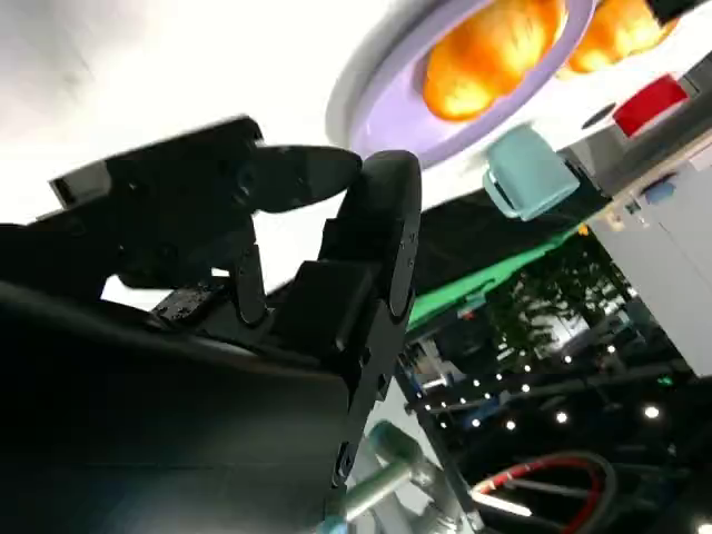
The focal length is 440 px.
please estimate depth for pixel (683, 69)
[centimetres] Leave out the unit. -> 69.7
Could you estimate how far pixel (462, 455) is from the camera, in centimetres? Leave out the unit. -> 544.4
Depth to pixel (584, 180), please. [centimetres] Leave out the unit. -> 112.4
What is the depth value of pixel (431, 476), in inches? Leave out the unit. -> 57.5
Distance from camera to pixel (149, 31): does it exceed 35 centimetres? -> no
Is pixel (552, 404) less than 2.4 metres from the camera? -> no
